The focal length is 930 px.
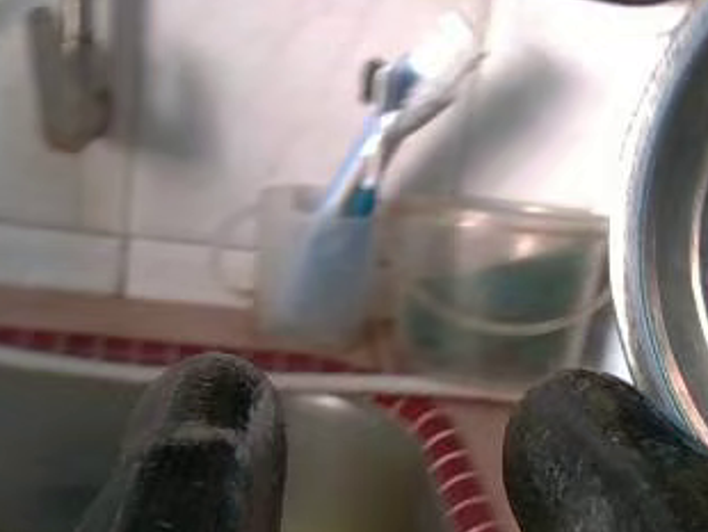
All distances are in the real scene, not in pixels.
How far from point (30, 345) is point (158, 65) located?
16.6 centimetres

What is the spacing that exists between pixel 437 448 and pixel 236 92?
227 mm

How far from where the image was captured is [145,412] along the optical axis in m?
0.09

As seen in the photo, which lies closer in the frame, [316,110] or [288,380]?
[288,380]

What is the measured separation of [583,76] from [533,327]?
6.51 inches

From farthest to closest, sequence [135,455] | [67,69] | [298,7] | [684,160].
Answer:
[298,7], [67,69], [684,160], [135,455]

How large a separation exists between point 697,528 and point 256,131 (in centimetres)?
47.5

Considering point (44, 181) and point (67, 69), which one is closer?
point (67, 69)

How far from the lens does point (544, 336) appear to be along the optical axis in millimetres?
457

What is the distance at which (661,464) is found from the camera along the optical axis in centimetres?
7.6

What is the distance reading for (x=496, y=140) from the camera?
0.54m

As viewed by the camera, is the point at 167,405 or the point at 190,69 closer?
the point at 167,405

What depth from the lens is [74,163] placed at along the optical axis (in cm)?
52.0

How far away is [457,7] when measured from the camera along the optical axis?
51.6 centimetres

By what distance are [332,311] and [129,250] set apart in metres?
0.13

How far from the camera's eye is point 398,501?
0.44 metres

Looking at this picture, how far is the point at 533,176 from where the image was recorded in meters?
0.55

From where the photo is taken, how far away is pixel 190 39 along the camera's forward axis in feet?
1.66

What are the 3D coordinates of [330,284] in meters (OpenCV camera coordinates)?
(-0.013, 0.010, 0.488)

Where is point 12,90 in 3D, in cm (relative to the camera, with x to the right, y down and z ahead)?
(-18.5, -9.5, 50.3)

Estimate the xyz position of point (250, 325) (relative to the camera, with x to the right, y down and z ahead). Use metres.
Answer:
(-0.060, 0.034, 0.525)

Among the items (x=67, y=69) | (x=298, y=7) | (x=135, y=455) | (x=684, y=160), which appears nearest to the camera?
(x=135, y=455)
